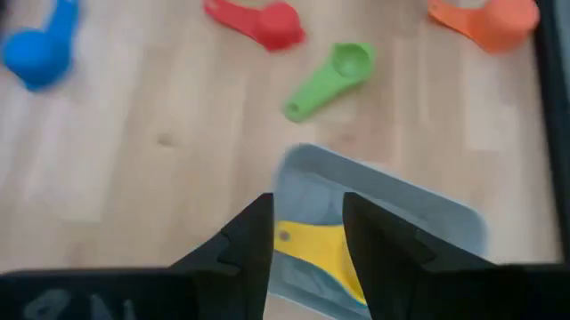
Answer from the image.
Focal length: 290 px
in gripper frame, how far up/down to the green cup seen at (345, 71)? Move the gripper 33 mm up.
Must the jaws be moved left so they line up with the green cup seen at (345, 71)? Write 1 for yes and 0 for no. 0
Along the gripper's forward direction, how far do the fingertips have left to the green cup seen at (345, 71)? Roughly 281 mm ahead of the tips.
